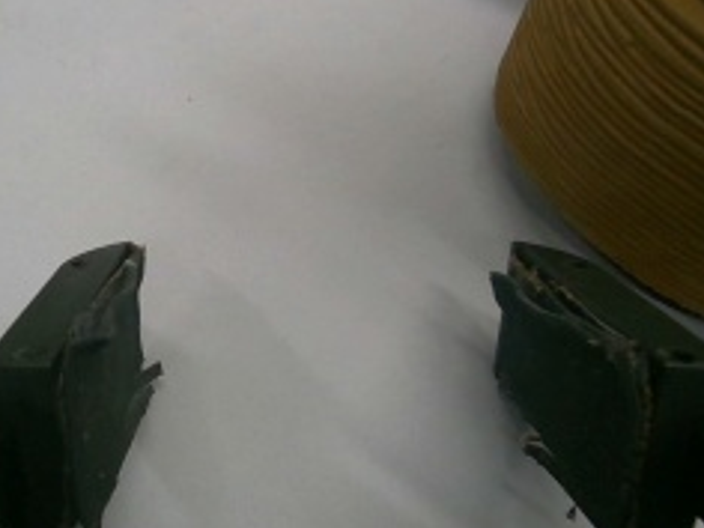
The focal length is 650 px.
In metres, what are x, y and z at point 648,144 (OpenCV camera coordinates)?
(0.041, -0.017, 0.097)

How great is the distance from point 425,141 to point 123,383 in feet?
0.263

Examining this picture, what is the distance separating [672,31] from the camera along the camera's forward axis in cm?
9.1

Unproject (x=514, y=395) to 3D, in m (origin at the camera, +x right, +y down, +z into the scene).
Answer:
(0.022, 0.018, 0.094)

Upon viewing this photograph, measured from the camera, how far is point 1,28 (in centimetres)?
14.0

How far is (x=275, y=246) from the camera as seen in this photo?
118 millimetres

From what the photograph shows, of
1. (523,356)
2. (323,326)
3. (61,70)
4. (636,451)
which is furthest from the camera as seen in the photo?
(61,70)

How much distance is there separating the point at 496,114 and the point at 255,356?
0.064 m

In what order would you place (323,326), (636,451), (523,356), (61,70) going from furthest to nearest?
(61,70) > (323,326) > (523,356) > (636,451)

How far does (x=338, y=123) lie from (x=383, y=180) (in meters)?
0.017

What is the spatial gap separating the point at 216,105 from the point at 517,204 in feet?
0.209

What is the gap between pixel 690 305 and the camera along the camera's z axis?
0.363ft

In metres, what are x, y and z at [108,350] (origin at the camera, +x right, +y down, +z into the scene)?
(-0.028, 0.010, 0.072)

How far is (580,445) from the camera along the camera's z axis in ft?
0.254

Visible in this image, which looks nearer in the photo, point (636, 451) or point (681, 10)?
point (636, 451)

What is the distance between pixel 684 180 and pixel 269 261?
65 mm

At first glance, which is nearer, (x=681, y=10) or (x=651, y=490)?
(x=651, y=490)

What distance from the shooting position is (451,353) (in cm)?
11.1

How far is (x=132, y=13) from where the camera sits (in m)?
0.145

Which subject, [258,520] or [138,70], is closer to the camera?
[258,520]

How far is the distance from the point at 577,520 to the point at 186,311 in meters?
0.069

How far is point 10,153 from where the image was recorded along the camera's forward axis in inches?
4.82

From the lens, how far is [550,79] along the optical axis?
0.109m
